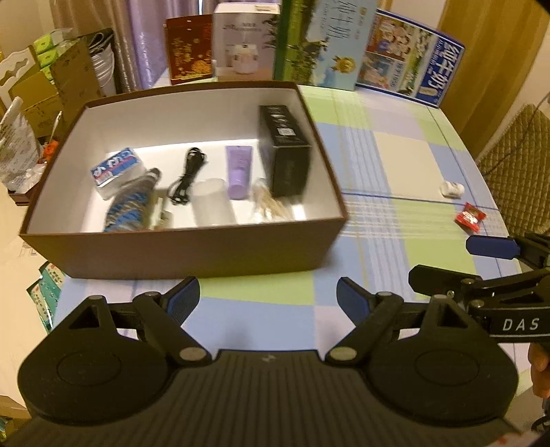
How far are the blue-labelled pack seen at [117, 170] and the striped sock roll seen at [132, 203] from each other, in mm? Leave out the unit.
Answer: 107
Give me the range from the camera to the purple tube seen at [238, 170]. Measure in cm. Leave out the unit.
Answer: 35.3
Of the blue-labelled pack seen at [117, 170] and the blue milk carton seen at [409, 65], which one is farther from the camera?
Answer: blue milk carton
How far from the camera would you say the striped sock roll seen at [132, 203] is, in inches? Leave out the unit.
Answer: 10.6
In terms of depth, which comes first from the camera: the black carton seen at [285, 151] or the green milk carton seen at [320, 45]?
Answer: black carton
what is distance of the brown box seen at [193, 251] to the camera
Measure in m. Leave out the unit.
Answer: 0.229
